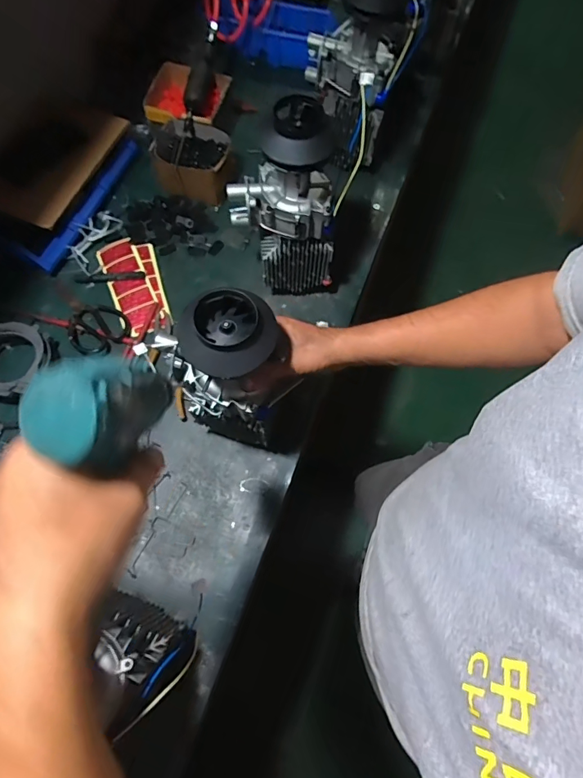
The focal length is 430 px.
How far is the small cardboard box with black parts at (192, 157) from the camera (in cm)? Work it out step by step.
Edges: (192, 118), (192, 200)
Physical size ≈ 16.5 cm
Size in pixels = 200 - 118 = 82 px
Depth = focal length × physical size / size in pixels = 430 × 16.5 / 82 = 86.5 cm
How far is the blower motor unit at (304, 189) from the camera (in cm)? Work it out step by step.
Edges: (318, 96), (269, 290)
Physical size ≈ 32.3 cm
Size in pixels = √((318 - 269)² + (290 - 96)²) = 200 px
Depth = focal length × physical size / size in pixels = 430 × 32.3 / 200 = 69.4 cm
